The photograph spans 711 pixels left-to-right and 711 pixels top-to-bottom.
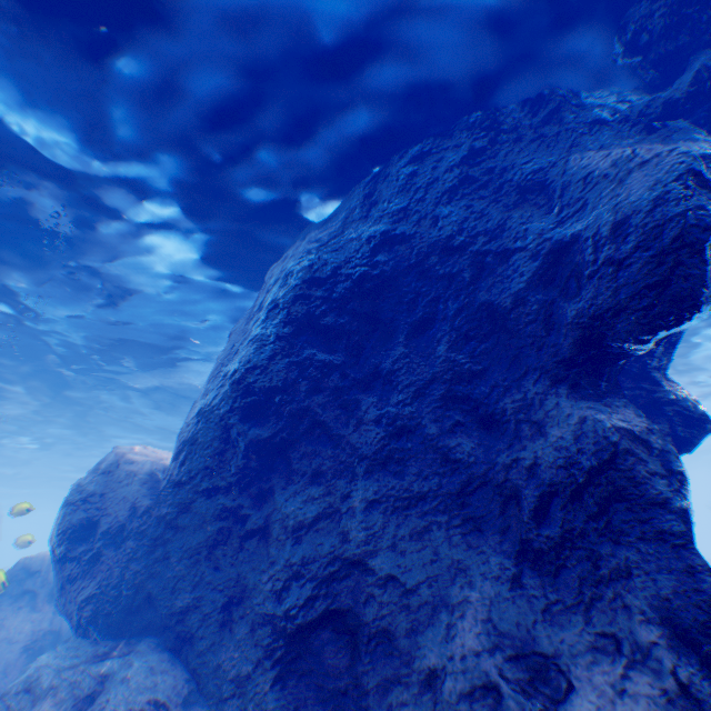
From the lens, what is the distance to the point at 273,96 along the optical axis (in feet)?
19.2

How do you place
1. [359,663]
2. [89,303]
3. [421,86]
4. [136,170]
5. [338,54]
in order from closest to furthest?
[359,663] → [338,54] → [421,86] → [136,170] → [89,303]

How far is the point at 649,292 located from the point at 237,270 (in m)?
8.62

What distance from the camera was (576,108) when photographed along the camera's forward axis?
5910 millimetres

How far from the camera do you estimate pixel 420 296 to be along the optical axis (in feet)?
20.6

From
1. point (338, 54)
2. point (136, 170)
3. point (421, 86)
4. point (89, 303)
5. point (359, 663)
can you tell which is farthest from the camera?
point (89, 303)

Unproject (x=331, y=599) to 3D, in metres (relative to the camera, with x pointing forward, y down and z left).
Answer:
(4.77, 3.27, 0.32)

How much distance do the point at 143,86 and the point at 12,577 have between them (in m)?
13.2

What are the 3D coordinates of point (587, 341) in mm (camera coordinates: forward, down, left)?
(4562, -178, -2973)

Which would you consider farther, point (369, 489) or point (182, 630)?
point (182, 630)

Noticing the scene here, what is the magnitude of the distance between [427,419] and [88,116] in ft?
24.8

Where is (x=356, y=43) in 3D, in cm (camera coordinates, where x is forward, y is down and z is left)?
(530, -465, -1)

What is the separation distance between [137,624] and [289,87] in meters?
9.78

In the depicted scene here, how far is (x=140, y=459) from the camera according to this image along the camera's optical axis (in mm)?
8344

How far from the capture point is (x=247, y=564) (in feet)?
18.9

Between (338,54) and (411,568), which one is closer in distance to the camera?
(411,568)

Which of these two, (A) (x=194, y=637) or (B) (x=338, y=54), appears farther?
(A) (x=194, y=637)

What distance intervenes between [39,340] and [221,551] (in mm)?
10927

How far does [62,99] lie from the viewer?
18.8ft

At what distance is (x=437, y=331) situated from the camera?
5988 millimetres

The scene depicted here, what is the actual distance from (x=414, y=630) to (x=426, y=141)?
25.2 feet

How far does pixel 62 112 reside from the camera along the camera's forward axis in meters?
5.90

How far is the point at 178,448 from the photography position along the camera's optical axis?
7.07 metres
